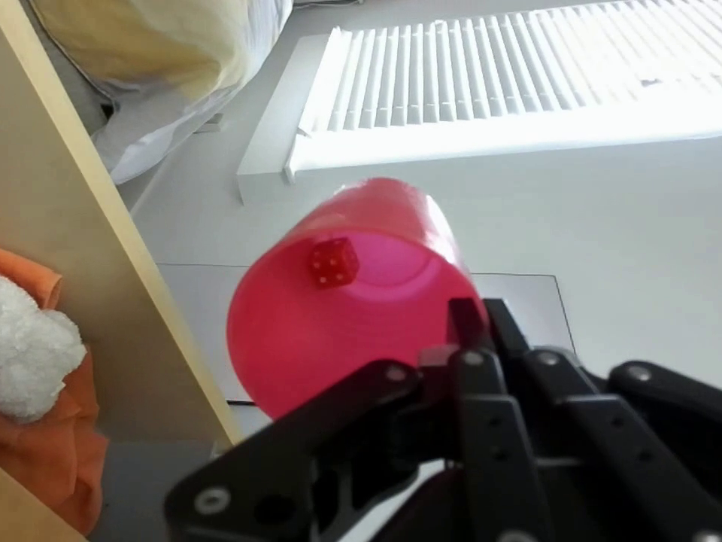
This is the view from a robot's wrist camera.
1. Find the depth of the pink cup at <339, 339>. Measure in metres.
0.213
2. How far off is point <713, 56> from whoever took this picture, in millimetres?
1433
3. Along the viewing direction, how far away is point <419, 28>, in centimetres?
188.6
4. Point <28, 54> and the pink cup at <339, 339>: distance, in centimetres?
36.4
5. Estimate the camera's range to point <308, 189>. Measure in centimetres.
141.3
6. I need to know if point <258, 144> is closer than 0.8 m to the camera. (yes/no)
no
